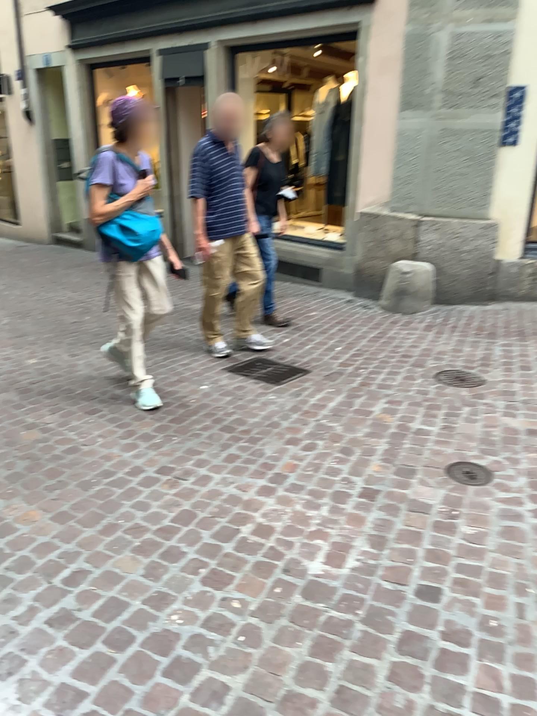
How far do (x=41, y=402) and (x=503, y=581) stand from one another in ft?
8.83

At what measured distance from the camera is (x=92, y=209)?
10.4 ft

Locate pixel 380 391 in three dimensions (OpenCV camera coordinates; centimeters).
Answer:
(69, 25, 362)

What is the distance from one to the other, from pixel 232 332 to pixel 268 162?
4.65 ft

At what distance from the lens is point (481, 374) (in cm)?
380

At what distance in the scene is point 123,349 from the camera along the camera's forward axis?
3.41 metres

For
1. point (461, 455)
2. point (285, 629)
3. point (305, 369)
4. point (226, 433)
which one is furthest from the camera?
point (305, 369)

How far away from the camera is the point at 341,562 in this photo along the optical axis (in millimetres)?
2115

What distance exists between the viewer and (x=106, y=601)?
75.7 inches

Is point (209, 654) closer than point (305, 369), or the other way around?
point (209, 654)

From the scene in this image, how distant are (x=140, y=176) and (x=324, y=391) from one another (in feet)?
5.36

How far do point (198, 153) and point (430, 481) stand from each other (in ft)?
8.44

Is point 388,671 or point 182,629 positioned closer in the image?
point 388,671

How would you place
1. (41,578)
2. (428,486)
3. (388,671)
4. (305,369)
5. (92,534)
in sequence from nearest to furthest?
(388,671) < (41,578) < (92,534) < (428,486) < (305,369)

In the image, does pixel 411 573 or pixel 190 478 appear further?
pixel 190 478

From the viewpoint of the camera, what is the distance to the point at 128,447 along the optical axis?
2.98m

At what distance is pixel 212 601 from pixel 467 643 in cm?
78

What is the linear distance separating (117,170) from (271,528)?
200 centimetres

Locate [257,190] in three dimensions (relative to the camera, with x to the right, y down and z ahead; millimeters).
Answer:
(-81, -1283, 4777)

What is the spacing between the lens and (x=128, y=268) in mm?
3279

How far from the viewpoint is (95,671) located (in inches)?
65.3

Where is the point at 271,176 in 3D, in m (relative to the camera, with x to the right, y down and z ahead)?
(0.03, -1.41, 4.82)

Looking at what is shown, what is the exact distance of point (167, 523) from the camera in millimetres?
2348
